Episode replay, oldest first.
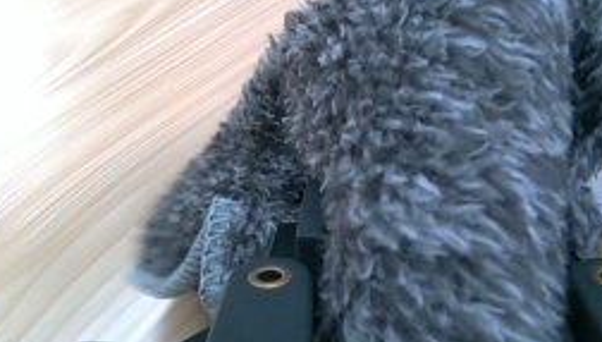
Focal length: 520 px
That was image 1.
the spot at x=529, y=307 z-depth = 6.5 cm
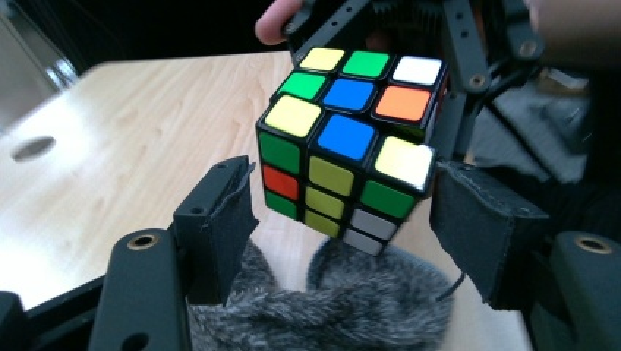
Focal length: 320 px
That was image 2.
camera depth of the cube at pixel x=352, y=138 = 10.8 cm
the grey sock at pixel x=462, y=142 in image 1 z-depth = 7.1 cm
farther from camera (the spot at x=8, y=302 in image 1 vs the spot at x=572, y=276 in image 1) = the spot at x=8, y=302 in image 1
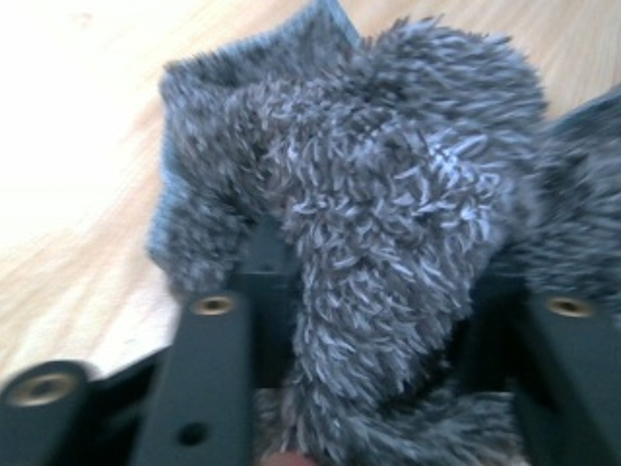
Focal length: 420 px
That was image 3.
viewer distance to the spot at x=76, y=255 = 12.7 cm
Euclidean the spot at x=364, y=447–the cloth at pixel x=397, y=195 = 4.8 cm
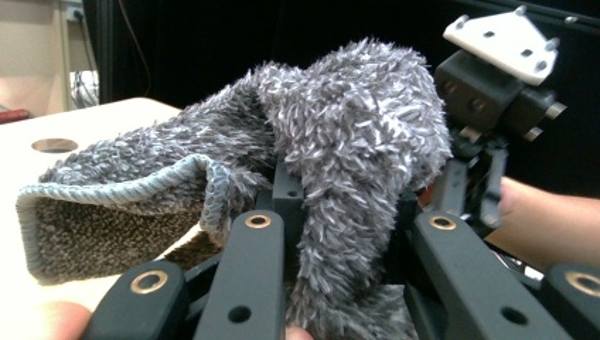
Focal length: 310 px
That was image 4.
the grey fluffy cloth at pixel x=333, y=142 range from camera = 7.8 cm
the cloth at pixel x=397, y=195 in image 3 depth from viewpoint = 8.3 cm
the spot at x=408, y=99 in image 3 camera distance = 9.2 cm
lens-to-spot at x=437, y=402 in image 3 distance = 8.3 cm
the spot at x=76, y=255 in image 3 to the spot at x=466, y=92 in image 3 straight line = 11.6 cm
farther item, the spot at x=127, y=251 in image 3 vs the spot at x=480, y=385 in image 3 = the spot at x=127, y=251 in image 3
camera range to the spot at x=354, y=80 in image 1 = 8.2 cm
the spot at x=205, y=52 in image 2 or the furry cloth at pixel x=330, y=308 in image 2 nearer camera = the furry cloth at pixel x=330, y=308 in image 2
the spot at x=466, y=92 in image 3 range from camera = 9.1 cm
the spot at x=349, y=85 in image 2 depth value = 11.9 cm
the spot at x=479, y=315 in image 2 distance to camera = 19.1 cm
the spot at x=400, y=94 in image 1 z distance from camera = 7.6 cm
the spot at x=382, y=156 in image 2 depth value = 10.4 cm
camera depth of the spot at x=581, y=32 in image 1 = 7.9 cm
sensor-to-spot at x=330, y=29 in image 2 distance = 15.9 cm
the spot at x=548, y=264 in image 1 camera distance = 6.8 cm
